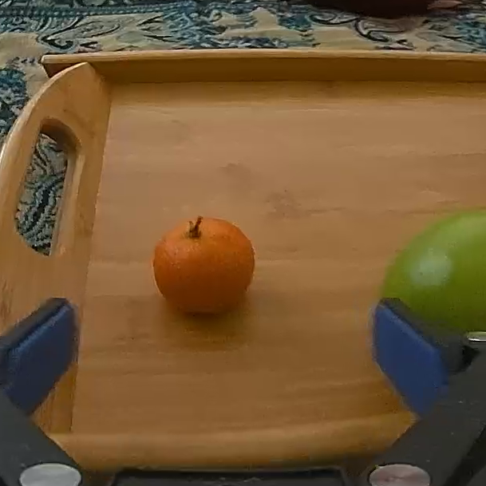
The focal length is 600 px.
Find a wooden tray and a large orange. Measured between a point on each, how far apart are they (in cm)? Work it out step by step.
Wooden tray: pixel (331, 154), depth ≈ 29.1 cm
Large orange: pixel (202, 262), depth ≈ 19.4 cm
Offset across the image ≈ 7.0 cm
Depth offset = 29.1 − 19.4 = 9.7 cm
Total distance = √(offset across the image² + depth offset²) = √(7.0² + 9.7²) = 12.0 cm
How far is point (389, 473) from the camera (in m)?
0.06
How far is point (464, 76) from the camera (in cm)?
35.8
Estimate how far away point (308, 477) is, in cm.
6.2
